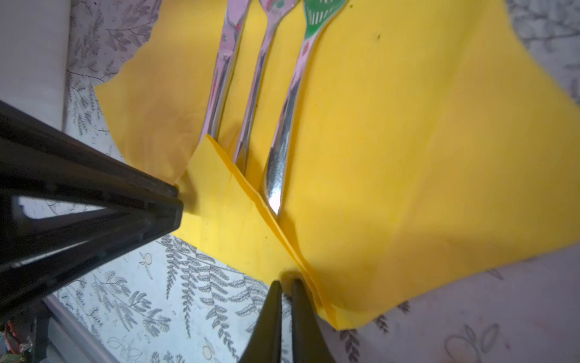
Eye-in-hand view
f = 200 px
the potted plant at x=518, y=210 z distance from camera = No potted plant in this image
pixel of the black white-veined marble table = No black white-veined marble table in view
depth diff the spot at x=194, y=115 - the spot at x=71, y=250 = 43 mm
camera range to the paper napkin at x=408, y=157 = 73 mm
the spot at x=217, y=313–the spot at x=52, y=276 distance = 76 mm
